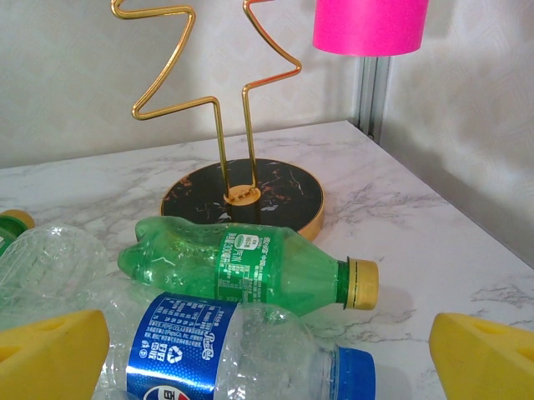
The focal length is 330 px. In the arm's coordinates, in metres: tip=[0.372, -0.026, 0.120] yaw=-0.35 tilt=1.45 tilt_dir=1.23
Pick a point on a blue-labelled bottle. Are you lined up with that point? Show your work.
Blue-labelled bottle: pixel (218, 342)
Where the gripper would land if lowered straight down: below the image
Error right in the image: about -0.027 m
Error up in the image: about 0.033 m
Image right, in the arm's axes = (cos(yaw), sin(yaw)) = (cos(-0.35), sin(-0.35)) = (0.939, -0.343)
Image up, in the arm's axes = (-sin(yaw), cos(yaw)) = (0.343, 0.939)
Move = error right * image right + error up * image up = -0.027 * (0.939, -0.343) + 0.033 * (0.343, 0.939) = (-0.014, 0.040) m
New position = tip + move = (0.372, -0.026) + (-0.014, 0.040) = (0.358, 0.014) m
Length of the move = sqrt((-0.014)^2 + 0.040^2) = 0.042 m
Lined up (within 0.02 m)? 0.042 >= 0.02, so no
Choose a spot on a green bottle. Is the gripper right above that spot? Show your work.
Green bottle: pixel (242, 267)
Where the gripper would land if lowered straight down: below the image
Error right in the image: about -0.019 m
Error up in the image: about 0.078 m
Image right, in the arm's axes = (cos(yaw), sin(yaw)) = (cos(-0.35), sin(-0.35)) = (0.939, -0.343)
Image up, in the arm's axes = (-sin(yaw), cos(yaw)) = (0.343, 0.939)
Move = error right * image right + error up * image up = -0.019 * (0.939, -0.343) + 0.078 * (0.343, 0.939) = (0.009, 0.080) m
New position = tip + move = (0.372, -0.026) + (0.009, 0.080) = (0.381, 0.054) m
Length of the move = sqrt(0.009^2 + 0.080^2) = 0.081 m
Lined up (within 0.02 m)? 0.081 >= 0.02, so no
